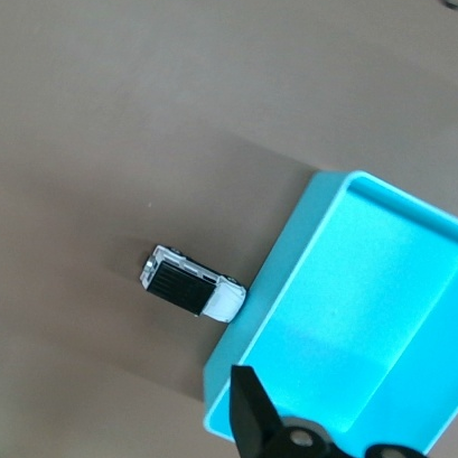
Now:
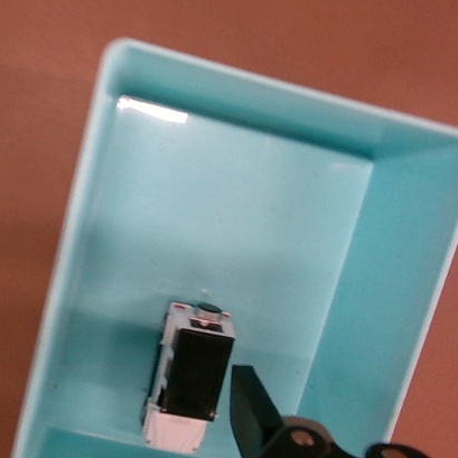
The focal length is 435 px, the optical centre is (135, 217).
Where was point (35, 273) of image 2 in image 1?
[226, 276]
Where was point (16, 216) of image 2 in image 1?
[224, 237]
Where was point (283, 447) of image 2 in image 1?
on the gripper
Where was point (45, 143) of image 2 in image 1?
[257, 194]
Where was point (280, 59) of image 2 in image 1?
[429, 171]
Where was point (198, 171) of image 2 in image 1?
[352, 233]
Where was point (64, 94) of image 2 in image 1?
[278, 165]
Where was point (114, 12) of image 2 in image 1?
[327, 117]
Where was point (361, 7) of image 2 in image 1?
out of view
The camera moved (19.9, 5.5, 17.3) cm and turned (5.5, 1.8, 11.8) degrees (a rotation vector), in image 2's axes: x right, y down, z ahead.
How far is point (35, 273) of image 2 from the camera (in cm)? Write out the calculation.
Same point in image 1: (226, 276)
Lens distortion: small
Corrected for the turn = (226, 276) rotated by (-5.5, -1.8, -11.8) degrees = (228, 300)
Shift in x = 228 - 35 = 193 px
Pixels from centre = 228 - 135 = 93 px
Depth = (focal length * move right - pixels from centre * move ahead) / shift = (435 * 19.9 - 93 * 17.3) / 193 = (8656.5 - 1608.9) / 193 = 7047.6 / 193 = 36.5 cm
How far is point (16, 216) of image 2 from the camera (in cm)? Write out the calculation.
Same point in image 1: (224, 237)
Lens distortion: small
Corrected for the turn = (224, 237) rotated by (-5.5, -1.8, -11.8) degrees = (217, 261)
Shift in x = 217 - 16 = 201 px
Pixels from centre = 217 - 135 = 82 px
Depth = (focal length * move right - pixels from centre * move ahead) / shift = (435 * 19.9 - 82 * 17.3) / 201 = (8656.5 - 1418.6) / 201 = 7237.9 / 201 = 36.0 cm
